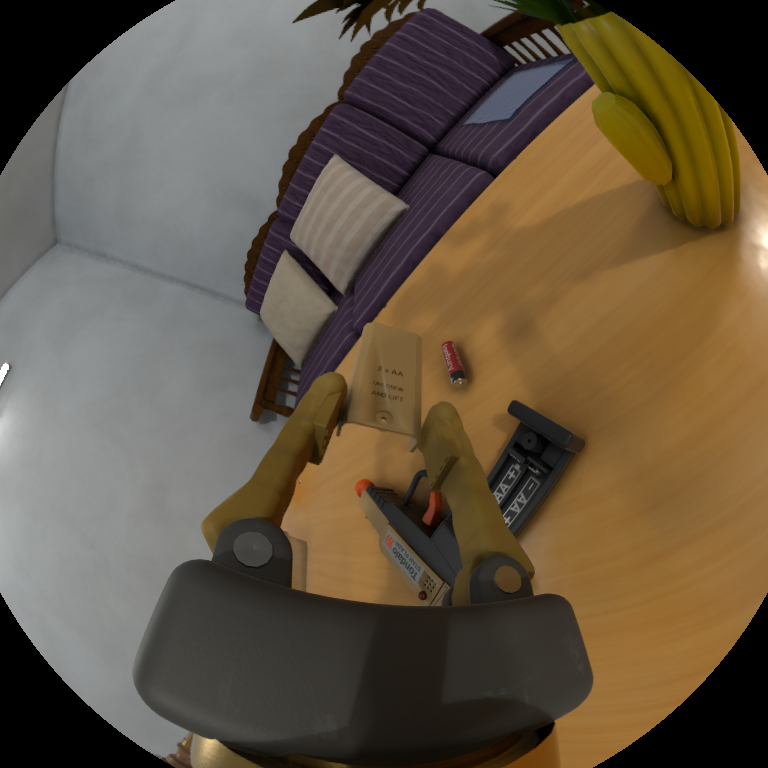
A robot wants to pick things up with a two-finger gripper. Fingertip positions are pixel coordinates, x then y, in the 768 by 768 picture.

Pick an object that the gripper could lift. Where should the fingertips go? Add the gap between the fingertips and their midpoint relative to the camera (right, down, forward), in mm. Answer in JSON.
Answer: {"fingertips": [[446, 374], [471, 354]], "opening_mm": 34, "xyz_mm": [69, -18, 238]}

